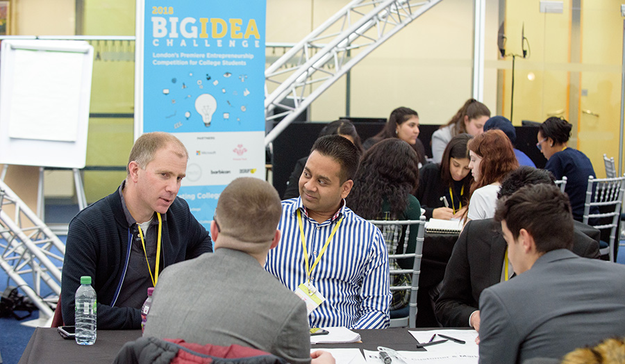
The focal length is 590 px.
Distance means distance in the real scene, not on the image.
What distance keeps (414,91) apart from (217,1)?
4.79m

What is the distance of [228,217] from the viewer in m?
1.34

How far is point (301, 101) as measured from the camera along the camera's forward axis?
21.9 ft

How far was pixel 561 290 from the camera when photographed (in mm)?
1373

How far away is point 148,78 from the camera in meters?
4.06

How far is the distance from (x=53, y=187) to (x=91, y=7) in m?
1.61

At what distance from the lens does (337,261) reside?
7.42 ft

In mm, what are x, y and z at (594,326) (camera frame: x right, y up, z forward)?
(649, -334, 1360)

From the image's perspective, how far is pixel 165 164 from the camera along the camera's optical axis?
2143 millimetres

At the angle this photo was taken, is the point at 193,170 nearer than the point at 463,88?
Yes

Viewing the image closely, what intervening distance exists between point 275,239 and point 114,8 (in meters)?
4.28

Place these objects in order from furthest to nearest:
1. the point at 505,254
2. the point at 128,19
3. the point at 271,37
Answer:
the point at 271,37, the point at 128,19, the point at 505,254

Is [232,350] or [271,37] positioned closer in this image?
[232,350]

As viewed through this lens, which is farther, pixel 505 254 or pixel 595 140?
pixel 595 140

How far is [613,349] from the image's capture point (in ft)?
2.98

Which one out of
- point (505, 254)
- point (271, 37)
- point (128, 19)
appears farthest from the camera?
point (271, 37)

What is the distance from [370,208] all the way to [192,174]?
1639 mm

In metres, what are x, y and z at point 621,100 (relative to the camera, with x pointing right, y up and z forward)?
(4.35, 1.15, 8.29)

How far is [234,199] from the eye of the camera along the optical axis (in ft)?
4.41

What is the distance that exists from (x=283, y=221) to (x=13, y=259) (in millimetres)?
3021

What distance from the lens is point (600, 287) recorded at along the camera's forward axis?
139 centimetres

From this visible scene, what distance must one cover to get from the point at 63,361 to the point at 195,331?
0.68 m

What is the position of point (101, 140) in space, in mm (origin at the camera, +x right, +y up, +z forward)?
(-1761, 344, 4914)
